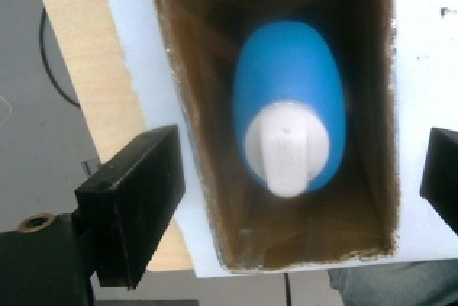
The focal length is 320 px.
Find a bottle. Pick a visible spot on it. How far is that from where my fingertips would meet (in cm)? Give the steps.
Where the fingertips would meet: pixel (298, 154), depth ~ 11.4 cm
Bottle: pixel (290, 96), depth ~ 12.8 cm
Forward = object depth - fingertip depth = 12.8 - 11.4 = 1.4 cm
Right of the fingertips ~ -0.2 cm
Down from the fingertips ~ -2.3 cm
Straight-line distance = sqrt(forward**2 + right**2 + down**2) = sqrt(1.4**2 + (-0.2)**2 + (-2.3)**2) = 2.7 cm
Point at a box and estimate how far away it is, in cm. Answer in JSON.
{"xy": [380, 105], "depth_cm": 15.2}
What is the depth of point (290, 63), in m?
0.14
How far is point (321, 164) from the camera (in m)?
0.12
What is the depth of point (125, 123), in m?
0.35
